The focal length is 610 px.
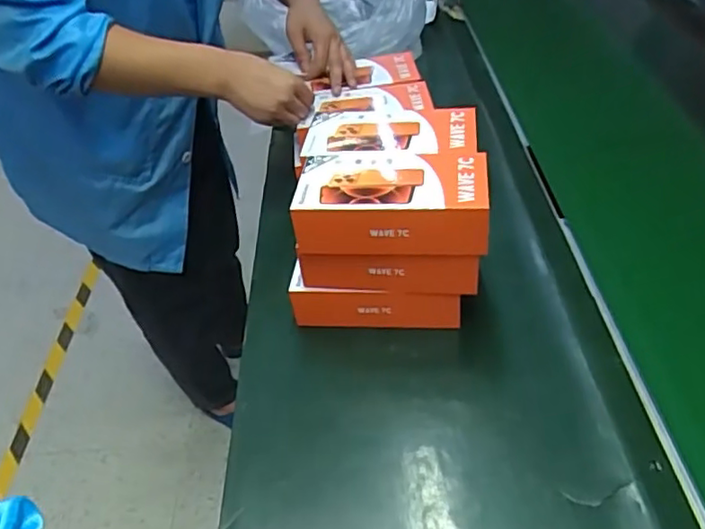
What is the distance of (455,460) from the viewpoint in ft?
1.776

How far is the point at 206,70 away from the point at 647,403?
615 millimetres

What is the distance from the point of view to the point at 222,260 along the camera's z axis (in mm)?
1396

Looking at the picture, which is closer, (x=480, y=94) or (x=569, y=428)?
(x=569, y=428)

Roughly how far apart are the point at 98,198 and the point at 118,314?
0.852 m

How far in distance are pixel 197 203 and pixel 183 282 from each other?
19.2 centimetres

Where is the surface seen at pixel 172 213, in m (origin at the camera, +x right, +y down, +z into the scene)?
(-0.318, -0.090, 1.089)

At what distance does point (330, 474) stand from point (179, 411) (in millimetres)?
1080

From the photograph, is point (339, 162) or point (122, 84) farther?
point (122, 84)

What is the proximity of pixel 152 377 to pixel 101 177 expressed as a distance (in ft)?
2.568

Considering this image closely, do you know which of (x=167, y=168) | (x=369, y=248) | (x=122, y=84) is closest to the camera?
(x=369, y=248)

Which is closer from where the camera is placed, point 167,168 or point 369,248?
point 369,248

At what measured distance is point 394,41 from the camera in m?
1.129

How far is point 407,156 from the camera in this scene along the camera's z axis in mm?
611

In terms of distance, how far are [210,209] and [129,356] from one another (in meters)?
0.614

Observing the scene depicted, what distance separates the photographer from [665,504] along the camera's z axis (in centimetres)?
48.7

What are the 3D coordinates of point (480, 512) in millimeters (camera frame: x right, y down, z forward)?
(108, 208, 499)

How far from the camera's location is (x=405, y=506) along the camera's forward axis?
1.660 feet

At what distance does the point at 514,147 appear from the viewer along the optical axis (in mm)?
957

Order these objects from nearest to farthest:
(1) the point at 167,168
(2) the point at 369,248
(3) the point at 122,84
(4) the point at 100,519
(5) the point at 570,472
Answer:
(5) the point at 570,472 < (2) the point at 369,248 < (3) the point at 122,84 < (1) the point at 167,168 < (4) the point at 100,519

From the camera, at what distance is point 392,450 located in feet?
1.818

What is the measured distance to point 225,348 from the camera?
1.497 m

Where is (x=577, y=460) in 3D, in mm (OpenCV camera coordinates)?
(198, 172, 521)
